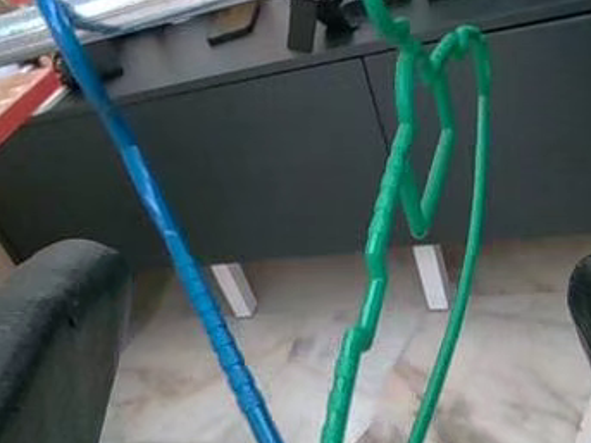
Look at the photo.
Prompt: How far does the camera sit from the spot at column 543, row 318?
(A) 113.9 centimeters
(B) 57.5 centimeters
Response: (A) 113.9 centimeters

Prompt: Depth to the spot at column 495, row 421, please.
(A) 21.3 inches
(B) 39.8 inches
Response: (B) 39.8 inches

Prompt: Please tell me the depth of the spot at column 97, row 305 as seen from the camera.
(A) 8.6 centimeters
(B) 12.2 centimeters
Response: (A) 8.6 centimeters

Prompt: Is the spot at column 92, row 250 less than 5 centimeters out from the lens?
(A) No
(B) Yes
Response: (A) No

